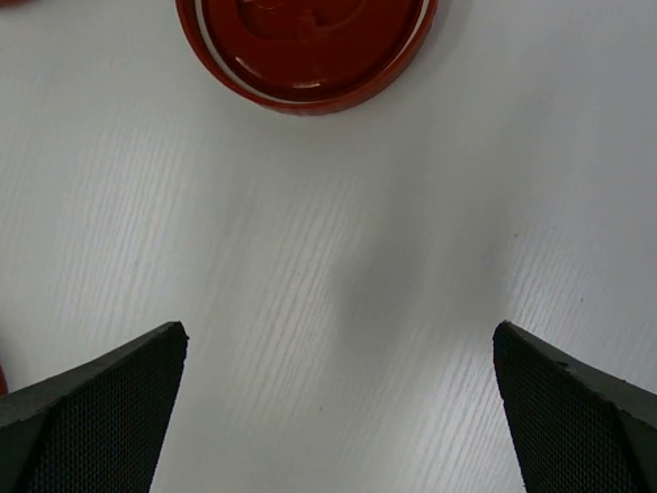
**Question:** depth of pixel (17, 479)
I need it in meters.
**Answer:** 0.075

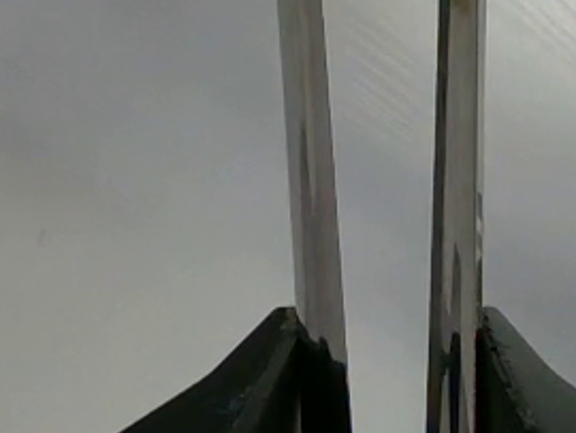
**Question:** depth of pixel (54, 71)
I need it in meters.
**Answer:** 0.303

